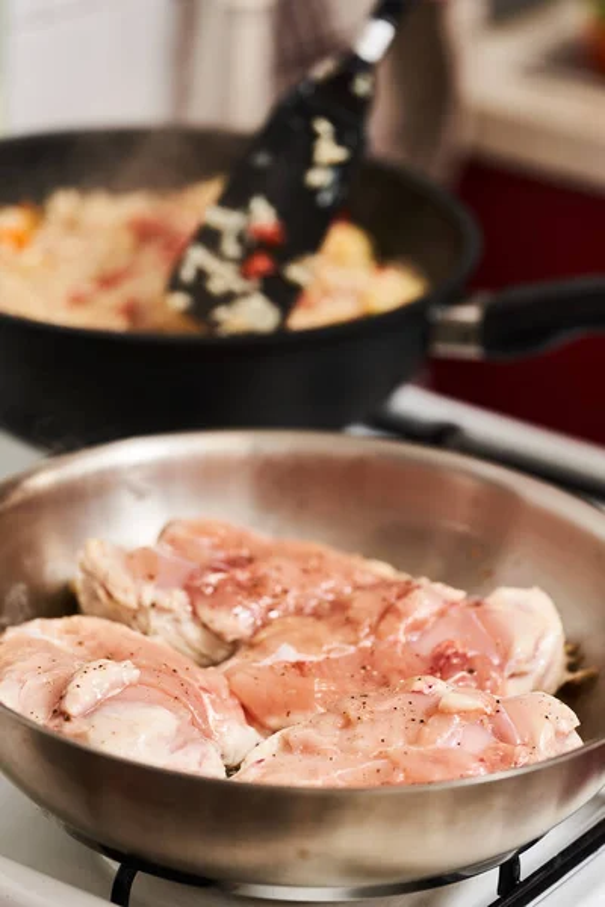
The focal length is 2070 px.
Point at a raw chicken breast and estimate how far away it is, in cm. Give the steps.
Location: (400, 649)
Edge pixels: (224, 670), (560, 628)
Apparent size = sqrt((560 - 224)**2 + (670 - 628)**2) = 339 px
Physical size ~ 13.0 cm
Depth = focal length * physical size / apparent size = 2070 * 13.0 / 339 = 79.4 cm
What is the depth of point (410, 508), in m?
0.907
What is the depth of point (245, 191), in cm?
108.8
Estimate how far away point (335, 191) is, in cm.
108.6
